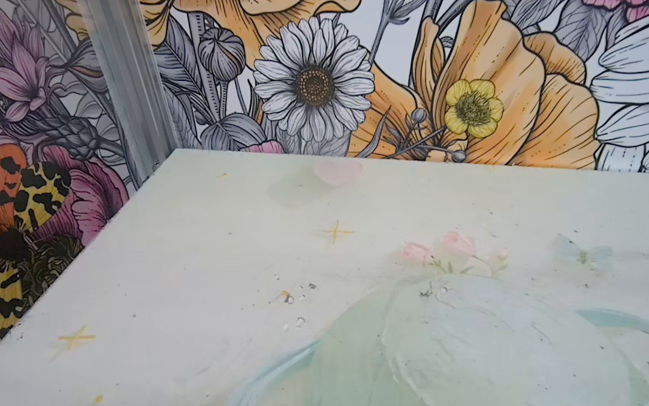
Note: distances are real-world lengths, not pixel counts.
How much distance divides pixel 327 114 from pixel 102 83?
23.1 centimetres

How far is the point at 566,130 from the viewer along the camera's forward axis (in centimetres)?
41.8

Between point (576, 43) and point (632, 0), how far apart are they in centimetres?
4.8

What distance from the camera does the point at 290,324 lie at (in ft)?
0.86

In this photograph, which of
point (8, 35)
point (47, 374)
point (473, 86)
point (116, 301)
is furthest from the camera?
point (473, 86)

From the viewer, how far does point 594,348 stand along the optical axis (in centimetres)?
23.4

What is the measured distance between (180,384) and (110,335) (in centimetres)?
6.6

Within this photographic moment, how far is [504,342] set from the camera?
0.24 m

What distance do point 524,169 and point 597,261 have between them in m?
0.13

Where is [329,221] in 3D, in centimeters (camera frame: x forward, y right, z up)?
(35.2, 0.5, -1.7)

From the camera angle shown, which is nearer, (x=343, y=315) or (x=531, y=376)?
(x=531, y=376)

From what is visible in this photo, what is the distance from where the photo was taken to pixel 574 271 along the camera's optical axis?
0.940ft

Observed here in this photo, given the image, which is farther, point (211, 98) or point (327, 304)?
point (211, 98)

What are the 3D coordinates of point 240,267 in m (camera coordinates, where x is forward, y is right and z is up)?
(0.311, -0.064, -0.047)

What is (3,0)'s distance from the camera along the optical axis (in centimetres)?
33.4

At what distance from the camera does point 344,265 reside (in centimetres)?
30.6

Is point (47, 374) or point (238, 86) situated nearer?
point (47, 374)

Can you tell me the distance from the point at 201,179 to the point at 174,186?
2.6 cm

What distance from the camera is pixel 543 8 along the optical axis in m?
0.37

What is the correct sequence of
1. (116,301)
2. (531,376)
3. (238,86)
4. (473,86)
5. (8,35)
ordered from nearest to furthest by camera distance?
(531,376), (116,301), (8,35), (473,86), (238,86)

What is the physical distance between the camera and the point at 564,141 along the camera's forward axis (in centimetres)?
42.4

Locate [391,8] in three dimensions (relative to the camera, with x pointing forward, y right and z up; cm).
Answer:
(39.8, 6.3, 16.7)

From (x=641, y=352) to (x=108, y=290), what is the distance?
1.173 feet
